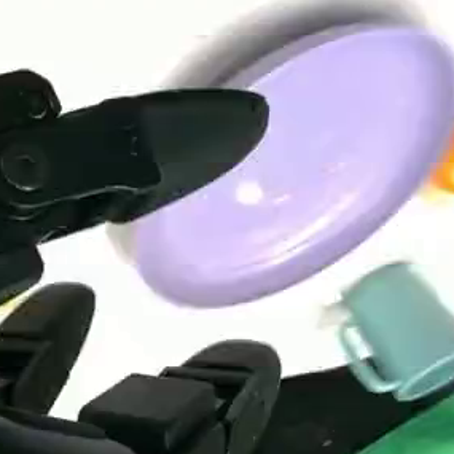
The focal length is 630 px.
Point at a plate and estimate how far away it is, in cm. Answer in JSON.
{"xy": [314, 172], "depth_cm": 36.5}
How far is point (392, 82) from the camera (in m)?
0.321
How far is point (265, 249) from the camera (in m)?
0.401
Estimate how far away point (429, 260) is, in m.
0.553
